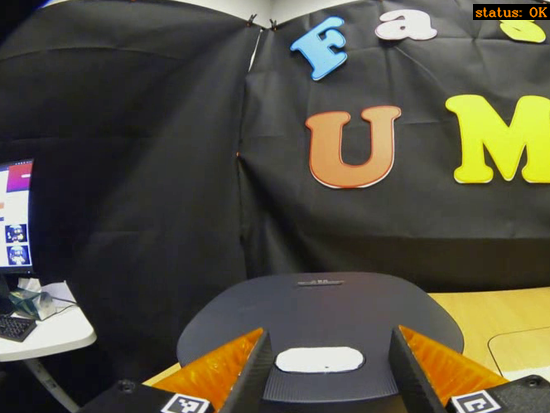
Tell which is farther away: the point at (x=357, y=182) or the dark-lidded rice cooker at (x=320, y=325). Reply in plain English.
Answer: The farther one is the point at (x=357, y=182).
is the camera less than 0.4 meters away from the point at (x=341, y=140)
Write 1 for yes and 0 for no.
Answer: 0
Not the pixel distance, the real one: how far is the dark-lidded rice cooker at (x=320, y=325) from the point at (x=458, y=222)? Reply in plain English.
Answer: About 0.591 meters apart.
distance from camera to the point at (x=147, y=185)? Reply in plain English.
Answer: The depth is 0.774 meters.
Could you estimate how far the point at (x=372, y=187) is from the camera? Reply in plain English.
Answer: Maybe 0.700 meters.
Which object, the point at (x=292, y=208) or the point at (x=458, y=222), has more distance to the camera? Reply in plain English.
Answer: The more distant is the point at (x=292, y=208).
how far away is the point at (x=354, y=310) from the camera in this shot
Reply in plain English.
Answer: 0.187 meters, roughly.
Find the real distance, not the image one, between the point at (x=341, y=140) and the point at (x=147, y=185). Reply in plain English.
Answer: It comes to 0.631 meters.
